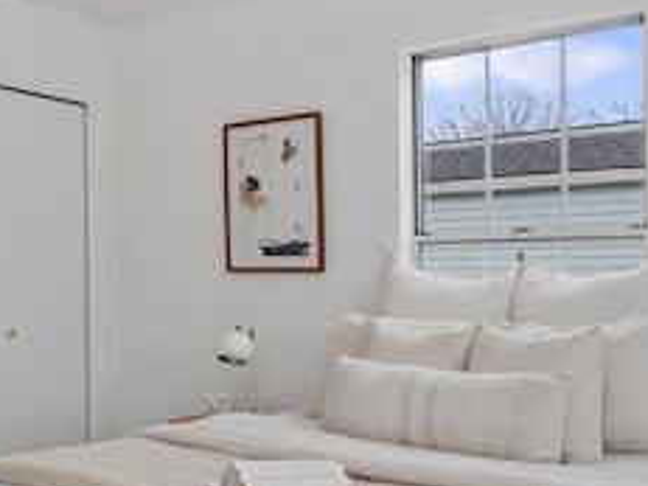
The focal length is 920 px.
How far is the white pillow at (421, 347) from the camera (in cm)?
282.0
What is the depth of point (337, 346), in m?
3.068
